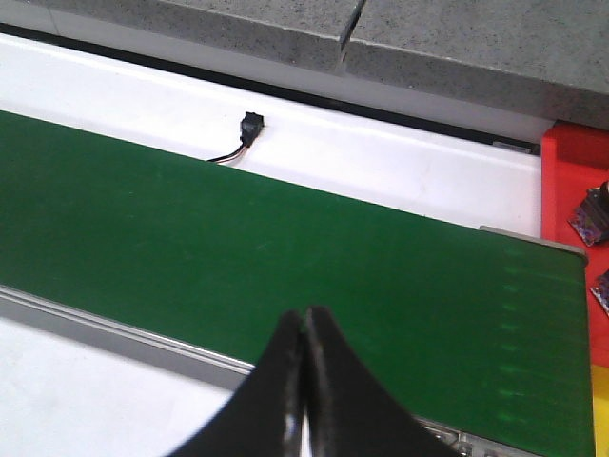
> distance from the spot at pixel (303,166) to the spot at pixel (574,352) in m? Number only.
0.285
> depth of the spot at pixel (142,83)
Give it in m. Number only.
0.549
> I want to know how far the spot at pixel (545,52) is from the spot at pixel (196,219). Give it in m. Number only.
0.354
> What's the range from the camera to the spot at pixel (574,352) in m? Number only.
0.294
